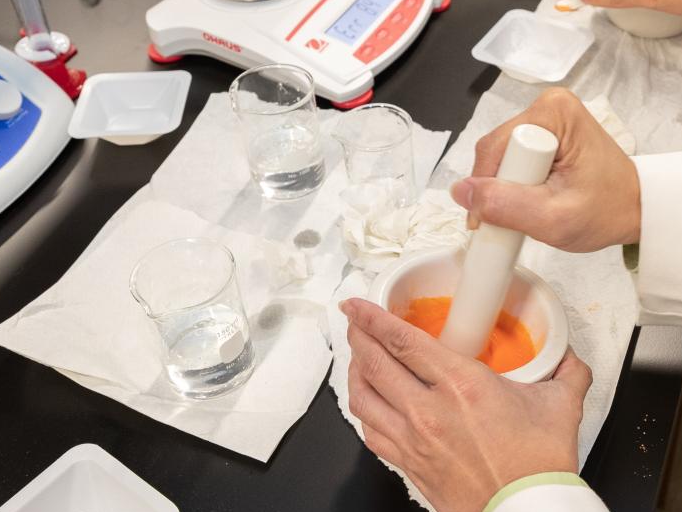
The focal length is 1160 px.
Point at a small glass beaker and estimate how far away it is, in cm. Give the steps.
Position in the image: (196, 316)
Endpoints: (171, 241), (219, 393)
Size in the image = sqrt((219 - 171)^2 + (393 - 241)^2) = 159 px
True size ≈ 9.5 cm
Distance = focal length * true size / size in the image = 1160 * 9.5 / 159 = 69.3 cm
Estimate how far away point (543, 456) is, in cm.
58.7
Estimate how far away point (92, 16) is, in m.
0.99
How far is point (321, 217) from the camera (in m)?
0.80
